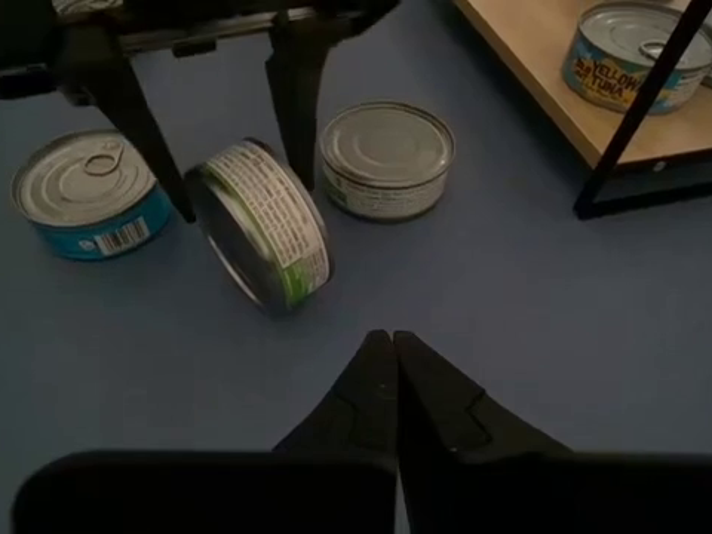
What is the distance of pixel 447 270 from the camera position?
0.945 ft

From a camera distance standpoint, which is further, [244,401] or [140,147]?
[244,401]

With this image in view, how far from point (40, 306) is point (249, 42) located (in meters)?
0.30

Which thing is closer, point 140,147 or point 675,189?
point 140,147

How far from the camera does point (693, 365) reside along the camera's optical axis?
257mm

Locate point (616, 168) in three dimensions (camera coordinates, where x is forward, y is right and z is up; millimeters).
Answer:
(286, 152, 58)

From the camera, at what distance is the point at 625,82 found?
298 millimetres

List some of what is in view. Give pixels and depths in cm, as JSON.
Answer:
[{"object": "blue-labelled tin", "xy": [91, 193], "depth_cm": 27.6}, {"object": "flat silver tin", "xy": [384, 156], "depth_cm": 30.0}]

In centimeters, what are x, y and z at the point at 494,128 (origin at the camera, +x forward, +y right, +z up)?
(37.2, 10.5, 10.6)

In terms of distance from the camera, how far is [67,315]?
0.26 meters

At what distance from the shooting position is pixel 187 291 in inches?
10.72

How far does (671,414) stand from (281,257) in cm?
20.5

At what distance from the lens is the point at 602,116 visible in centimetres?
31.1

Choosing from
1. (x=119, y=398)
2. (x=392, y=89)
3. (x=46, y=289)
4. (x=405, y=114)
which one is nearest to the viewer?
(x=119, y=398)

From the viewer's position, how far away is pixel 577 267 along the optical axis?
293mm

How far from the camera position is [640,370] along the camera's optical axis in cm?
25.3

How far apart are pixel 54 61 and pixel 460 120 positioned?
0.28m

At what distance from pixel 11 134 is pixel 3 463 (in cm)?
25.5
